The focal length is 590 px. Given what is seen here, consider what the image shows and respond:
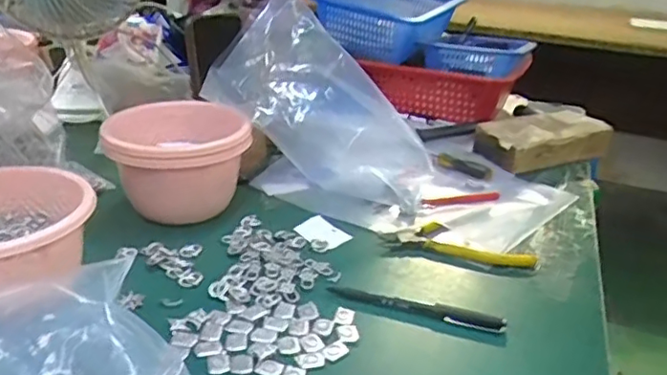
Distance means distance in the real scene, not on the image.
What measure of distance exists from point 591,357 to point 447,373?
4.44 inches

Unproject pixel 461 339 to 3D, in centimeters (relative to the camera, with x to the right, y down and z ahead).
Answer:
(10.3, 12.3, 48.1)

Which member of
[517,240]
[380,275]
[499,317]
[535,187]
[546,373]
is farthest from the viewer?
[535,187]

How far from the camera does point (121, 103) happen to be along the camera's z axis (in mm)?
897

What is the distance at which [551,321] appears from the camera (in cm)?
50.3

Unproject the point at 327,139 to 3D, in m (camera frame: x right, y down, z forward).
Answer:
(-0.008, -0.060, 0.744)

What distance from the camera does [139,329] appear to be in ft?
1.29

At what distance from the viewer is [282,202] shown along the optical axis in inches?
27.60

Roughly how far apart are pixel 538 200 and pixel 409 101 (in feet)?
1.05

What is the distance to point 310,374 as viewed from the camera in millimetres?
437

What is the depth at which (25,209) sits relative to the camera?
540 mm

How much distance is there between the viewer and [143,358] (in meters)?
0.38

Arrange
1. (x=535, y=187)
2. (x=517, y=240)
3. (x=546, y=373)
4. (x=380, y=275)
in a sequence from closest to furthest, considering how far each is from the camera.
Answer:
(x=546, y=373) < (x=380, y=275) < (x=517, y=240) < (x=535, y=187)

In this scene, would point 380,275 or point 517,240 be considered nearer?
point 380,275

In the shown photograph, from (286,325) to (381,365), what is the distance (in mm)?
85

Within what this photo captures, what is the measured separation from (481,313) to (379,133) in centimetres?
32.6

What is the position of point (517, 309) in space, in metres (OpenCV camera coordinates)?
(0.159, 0.106, 0.515)

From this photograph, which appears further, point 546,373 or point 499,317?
point 499,317

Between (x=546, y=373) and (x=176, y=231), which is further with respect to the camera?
(x=176, y=231)

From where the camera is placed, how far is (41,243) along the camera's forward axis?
443 millimetres

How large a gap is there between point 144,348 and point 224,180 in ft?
0.87

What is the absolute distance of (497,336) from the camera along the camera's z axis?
484 mm

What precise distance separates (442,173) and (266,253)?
0.998ft
